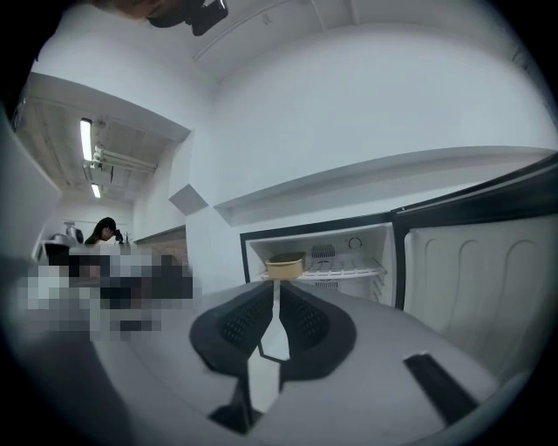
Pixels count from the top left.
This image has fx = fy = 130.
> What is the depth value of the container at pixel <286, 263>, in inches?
13.7 in, roughly.
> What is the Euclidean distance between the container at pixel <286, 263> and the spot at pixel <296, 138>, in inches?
Best guess: 24.2 in.
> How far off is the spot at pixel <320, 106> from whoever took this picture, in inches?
The spot at pixel <320, 106> sits about 22.3 in away.
